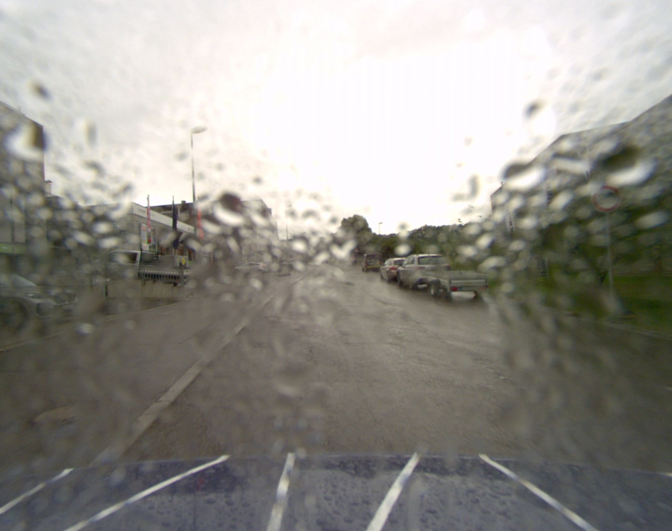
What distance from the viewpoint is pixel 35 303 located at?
8.98 meters

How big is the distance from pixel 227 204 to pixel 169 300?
119 feet

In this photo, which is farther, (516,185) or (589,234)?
(516,185)

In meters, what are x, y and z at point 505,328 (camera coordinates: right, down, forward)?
(3.76, 1.44, 9.04)

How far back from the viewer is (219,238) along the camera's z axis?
162 feet

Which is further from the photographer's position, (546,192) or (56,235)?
(56,235)

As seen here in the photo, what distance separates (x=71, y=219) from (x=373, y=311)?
83.9 ft

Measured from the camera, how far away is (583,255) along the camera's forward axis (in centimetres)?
1311

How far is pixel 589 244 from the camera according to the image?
434 inches

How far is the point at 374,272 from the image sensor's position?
120 feet

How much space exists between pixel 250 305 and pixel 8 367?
29.4 feet

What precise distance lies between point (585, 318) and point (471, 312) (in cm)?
258

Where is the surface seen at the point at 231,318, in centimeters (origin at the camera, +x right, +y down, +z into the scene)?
(-325, 160, 1096)

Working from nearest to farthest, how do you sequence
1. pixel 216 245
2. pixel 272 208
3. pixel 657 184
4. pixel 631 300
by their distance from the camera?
pixel 657 184
pixel 631 300
pixel 216 245
pixel 272 208

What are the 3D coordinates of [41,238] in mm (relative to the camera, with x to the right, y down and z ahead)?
(-14002, -1296, 16053)

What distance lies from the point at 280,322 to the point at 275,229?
56195 mm

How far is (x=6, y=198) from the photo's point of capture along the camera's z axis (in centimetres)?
1611

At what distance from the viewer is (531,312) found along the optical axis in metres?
11.2

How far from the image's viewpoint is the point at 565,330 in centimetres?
896

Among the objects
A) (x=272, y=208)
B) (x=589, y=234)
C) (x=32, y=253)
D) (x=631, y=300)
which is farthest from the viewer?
(x=272, y=208)

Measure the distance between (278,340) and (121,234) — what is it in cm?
2394

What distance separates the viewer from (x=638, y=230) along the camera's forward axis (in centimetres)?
993

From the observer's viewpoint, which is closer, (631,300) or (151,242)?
(631,300)
